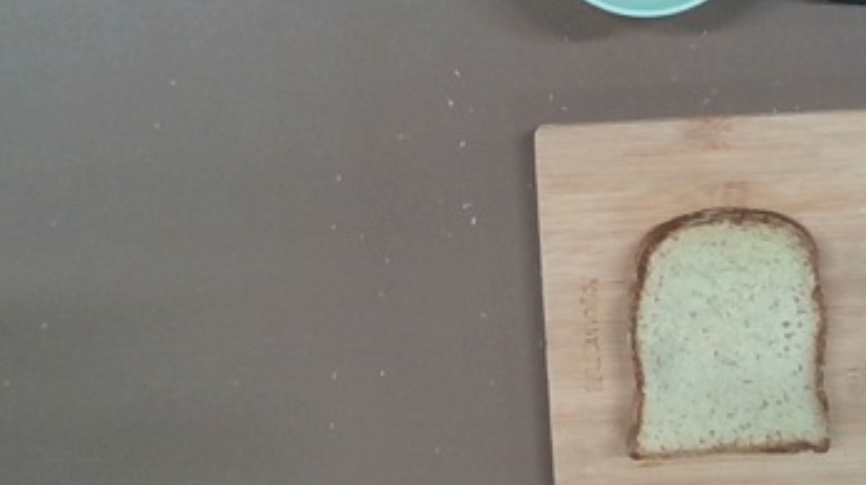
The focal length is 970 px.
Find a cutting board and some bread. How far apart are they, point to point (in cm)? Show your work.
Cutting board: pixel (829, 167), depth ~ 53.2 cm
Bread: pixel (730, 324), depth ~ 55.1 cm
Offset in the image plane ~ 10.2 cm
Depth offset = 55.1 - 53.2 = 1.9 cm
Total distance = sqrt(offset in the image plane**2 + depth offset**2) = sqrt(10.2**2 + 1.9**2) = 10.4 cm
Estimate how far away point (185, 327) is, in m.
0.58
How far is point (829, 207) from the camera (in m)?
0.54
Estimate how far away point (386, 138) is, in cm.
54.9
